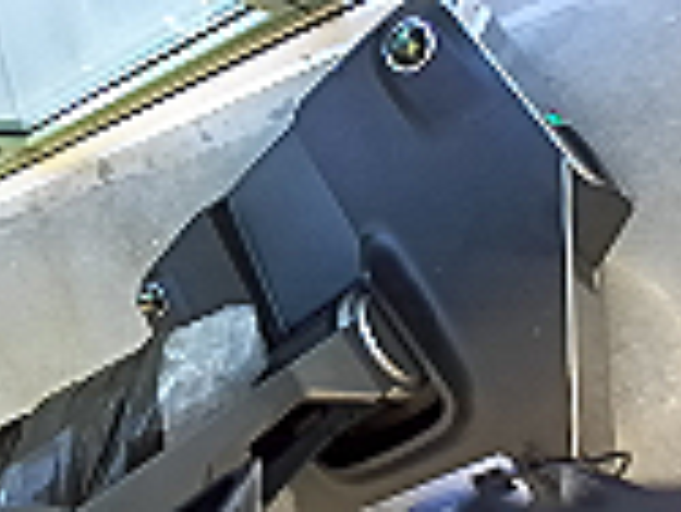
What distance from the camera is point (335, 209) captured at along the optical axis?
60.6 centimetres

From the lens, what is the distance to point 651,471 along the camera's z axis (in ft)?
2.29

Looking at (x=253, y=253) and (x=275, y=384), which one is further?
(x=253, y=253)

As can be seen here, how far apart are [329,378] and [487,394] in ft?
0.54

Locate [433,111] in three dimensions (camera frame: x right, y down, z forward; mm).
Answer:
(94, -146, 496)

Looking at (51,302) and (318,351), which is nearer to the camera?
(318,351)

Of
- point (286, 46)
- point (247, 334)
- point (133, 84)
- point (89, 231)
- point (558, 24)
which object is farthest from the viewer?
point (89, 231)

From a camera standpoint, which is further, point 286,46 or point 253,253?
point 286,46

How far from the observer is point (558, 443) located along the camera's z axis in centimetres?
45.3

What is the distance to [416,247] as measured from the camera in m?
0.51

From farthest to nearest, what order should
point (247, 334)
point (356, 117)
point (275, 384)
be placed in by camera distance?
point (356, 117) → point (247, 334) → point (275, 384)

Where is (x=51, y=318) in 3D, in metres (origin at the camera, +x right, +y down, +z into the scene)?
(-0.878, 0.191, 1.504)

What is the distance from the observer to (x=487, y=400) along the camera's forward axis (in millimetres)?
480

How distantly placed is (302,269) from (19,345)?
1.45m

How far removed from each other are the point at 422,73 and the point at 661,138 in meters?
0.36

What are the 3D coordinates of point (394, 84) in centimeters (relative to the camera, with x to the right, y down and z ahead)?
(5.8, -18.2, 51.8)

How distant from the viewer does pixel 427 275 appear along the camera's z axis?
1.666 ft

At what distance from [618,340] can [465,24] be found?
49.4cm

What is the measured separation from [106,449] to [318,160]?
0.37 metres

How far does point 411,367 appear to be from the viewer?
48.7cm

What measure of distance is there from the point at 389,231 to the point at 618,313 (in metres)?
0.39

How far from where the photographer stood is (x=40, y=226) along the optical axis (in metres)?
1.44

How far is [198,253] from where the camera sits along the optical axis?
0.74m
